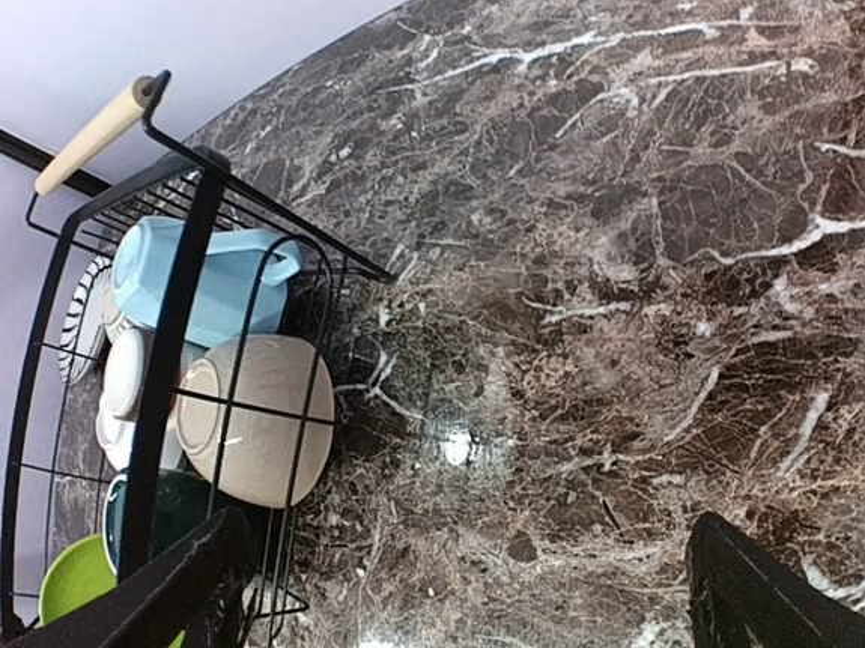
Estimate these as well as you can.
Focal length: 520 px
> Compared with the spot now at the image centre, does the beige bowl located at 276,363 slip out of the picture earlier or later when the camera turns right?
Earlier
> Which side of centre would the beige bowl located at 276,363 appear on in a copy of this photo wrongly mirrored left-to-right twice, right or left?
Left
